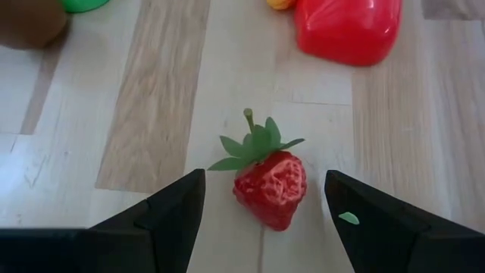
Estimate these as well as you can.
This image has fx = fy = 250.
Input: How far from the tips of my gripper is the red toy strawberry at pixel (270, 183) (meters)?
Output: about 0.010 m
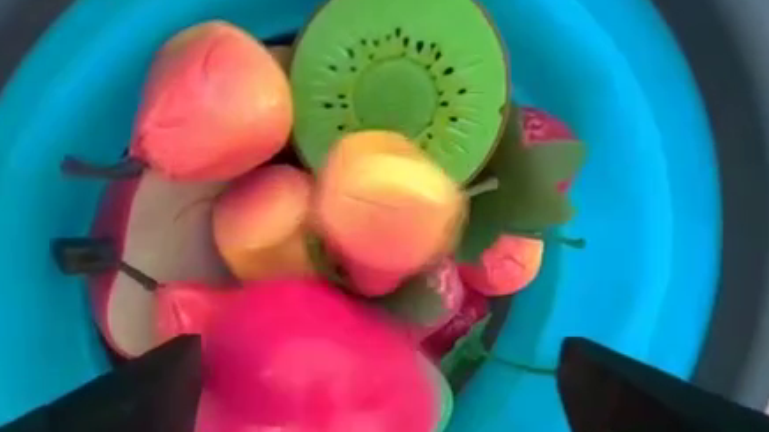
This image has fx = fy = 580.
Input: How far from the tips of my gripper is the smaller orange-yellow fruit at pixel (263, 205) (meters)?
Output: about 0.042 m
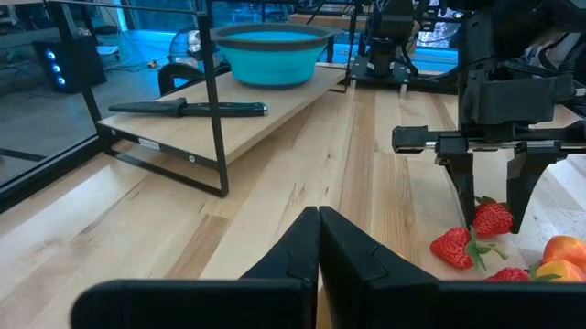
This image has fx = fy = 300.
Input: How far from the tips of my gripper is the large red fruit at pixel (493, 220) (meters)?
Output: about 0.231 m
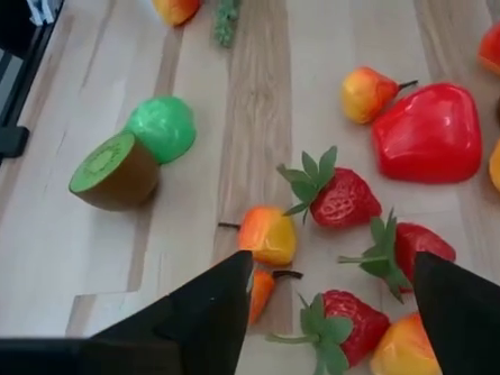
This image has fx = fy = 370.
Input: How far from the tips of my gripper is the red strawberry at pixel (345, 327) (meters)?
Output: about 0.045 m
